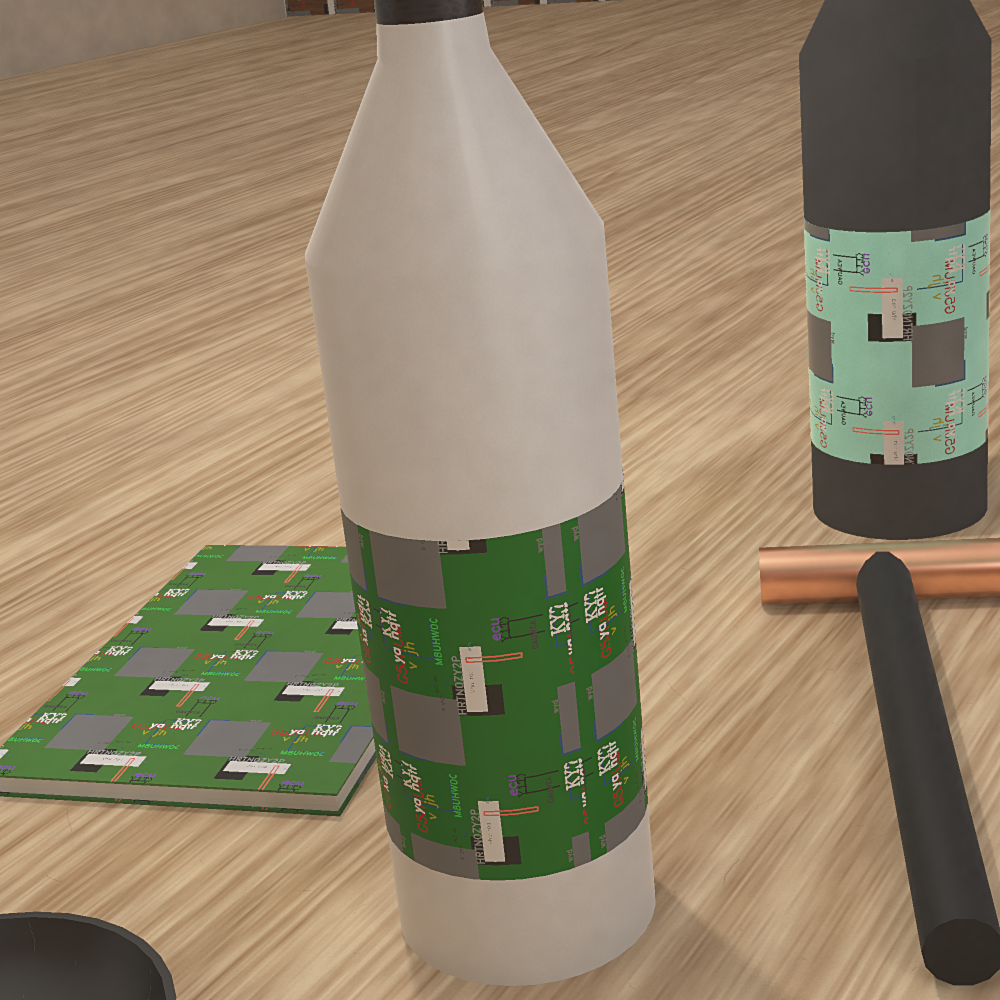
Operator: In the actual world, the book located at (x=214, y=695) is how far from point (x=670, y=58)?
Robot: 212.4cm
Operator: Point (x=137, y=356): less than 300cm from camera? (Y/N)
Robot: Y
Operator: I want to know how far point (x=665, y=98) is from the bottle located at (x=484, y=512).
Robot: 188.4cm
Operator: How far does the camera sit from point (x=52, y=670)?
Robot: 77.9cm
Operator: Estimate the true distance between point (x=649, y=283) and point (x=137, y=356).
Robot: 41.0cm
